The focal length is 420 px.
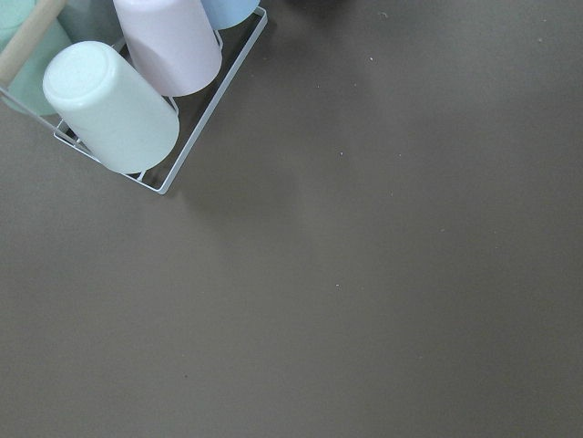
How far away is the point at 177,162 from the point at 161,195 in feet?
0.122

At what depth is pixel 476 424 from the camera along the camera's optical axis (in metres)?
0.388

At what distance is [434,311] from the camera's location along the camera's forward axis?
1.332 ft

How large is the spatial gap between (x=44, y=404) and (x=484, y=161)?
49.2cm

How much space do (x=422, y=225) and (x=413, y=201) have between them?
2.6 cm

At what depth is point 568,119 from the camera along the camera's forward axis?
43.5 cm

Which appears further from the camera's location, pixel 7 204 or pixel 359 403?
pixel 7 204

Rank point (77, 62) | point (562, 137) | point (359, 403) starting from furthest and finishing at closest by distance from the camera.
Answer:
point (562, 137)
point (359, 403)
point (77, 62)

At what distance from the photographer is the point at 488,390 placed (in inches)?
15.46

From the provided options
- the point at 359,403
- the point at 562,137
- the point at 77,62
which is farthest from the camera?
the point at 562,137

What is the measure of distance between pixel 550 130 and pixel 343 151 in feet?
0.698

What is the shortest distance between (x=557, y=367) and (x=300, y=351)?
241 mm

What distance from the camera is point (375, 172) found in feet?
1.414

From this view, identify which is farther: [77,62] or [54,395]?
[54,395]

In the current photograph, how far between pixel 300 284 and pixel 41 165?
29.8 cm

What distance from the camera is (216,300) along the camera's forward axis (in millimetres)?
414

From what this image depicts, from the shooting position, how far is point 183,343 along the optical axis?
1.338 feet

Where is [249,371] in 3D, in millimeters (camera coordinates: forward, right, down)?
(402, -41, 142)

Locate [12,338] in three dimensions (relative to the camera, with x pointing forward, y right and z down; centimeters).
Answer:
(41.3, -27.4, 11.4)

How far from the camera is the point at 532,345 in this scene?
39.8cm

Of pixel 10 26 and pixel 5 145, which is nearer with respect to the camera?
pixel 10 26

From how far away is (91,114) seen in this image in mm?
288

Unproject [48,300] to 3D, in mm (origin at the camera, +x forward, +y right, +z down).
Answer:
(419, -241, 78)
